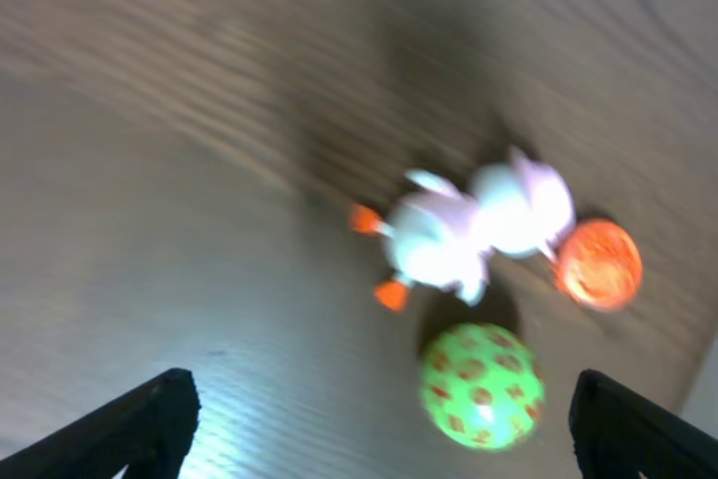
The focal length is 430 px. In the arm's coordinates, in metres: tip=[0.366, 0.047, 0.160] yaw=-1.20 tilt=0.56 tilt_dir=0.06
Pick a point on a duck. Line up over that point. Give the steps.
Duck: pixel (466, 228)
Going straight down, the gripper lands at: (322, 315)
Offset right in the image ≈ 0.075 m
Offset up in the image ≈ 0.051 m
Image right, in the arm's axes = (cos(yaw), sin(yaw)) = (cos(-1.20), sin(-1.20)) = (0.362, -0.932)
Image up, in the arm's axes = (-sin(yaw), cos(yaw)) = (0.932, 0.362)
Move = offset right × image right + offset up × image up = 0.075 × (0.362, -0.932) + 0.051 × (0.932, 0.362) = (0.075, -0.051) m
Goal = tip + move = (0.366, 0.047) + (0.075, -0.051) = (0.441, -0.004) m
Distance to move = √(0.075² + (-0.051)²) = 0.091 m
Lined up already (within 0.02 m)? 0.091 ≥ 0.02, so no
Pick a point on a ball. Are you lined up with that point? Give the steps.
Ball: pixel (481, 386)
Going straight down, the gripper lands at: (322, 315)
Offset right in the image ≈ 0.075 m
Offset up in the image ≈ -0.029 m
Image right, in the arm's axes = (cos(yaw), sin(yaw)) = (cos(-1.20), sin(-1.20)) = (0.362, -0.932)
Image up, in the arm's axes = (-sin(yaw), cos(yaw)) = (0.932, 0.362)
Move = offset right × image right + offset up × image up = 0.075 × (0.362, -0.932) + (-0.029) × (0.932, 0.362) = (0.000, -0.080) m
Goal = tip + move = (0.366, 0.047) + (0.000, -0.080) = (0.366, -0.033) m
Distance to move = √(0.000² + (-0.080)²) = 0.080 m
Lined up (within 0.02 m)? 0.080 ≥ 0.02, so no
